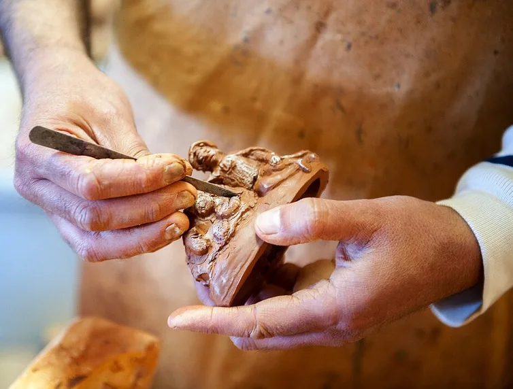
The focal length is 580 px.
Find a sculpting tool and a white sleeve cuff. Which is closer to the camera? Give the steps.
Sculpting tool: at (104, 152), depth ≈ 30.9 cm
White sleeve cuff: at (490, 244), depth ≈ 34.9 cm
Comparison: 30.9 < 34.9
Closer to the camera: sculpting tool
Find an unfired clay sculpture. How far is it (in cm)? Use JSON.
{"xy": [236, 217], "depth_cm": 33.6}
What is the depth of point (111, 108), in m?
0.367
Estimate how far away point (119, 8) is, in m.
0.472
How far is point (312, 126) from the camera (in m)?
0.444
